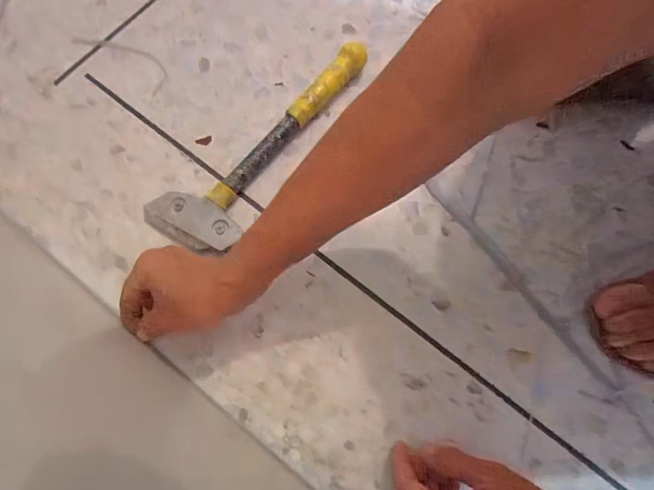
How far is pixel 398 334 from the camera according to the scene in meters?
0.383

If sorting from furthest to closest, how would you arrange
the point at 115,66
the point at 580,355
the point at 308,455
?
the point at 115,66 → the point at 580,355 → the point at 308,455

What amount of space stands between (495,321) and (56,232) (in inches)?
17.39

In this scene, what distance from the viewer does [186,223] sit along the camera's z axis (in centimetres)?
38.5

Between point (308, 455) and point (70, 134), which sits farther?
point (70, 134)

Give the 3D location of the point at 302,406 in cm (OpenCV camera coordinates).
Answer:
(-2.3, 14.6, 36.0)

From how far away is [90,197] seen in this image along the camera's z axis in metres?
0.398

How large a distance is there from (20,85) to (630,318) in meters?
0.659

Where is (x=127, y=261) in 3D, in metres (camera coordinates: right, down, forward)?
(-0.195, 0.016, 0.378)

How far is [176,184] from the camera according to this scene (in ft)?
1.334

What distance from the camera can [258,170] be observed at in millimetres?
410

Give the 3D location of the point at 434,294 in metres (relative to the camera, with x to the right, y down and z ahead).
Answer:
(0.105, 0.048, 0.398)

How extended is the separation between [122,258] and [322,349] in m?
0.213

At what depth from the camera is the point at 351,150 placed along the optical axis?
0.244 metres

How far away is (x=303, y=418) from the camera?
357 mm

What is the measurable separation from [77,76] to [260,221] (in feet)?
1.085

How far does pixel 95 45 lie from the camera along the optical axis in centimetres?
45.3

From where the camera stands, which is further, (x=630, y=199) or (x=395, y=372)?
(x=630, y=199)

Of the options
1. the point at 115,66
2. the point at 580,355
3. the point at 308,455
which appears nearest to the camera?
the point at 308,455

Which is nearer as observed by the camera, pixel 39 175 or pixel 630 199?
pixel 39 175

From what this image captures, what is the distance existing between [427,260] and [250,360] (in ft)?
0.650

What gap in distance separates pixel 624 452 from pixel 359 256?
29.3 cm

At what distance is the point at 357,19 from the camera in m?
0.486
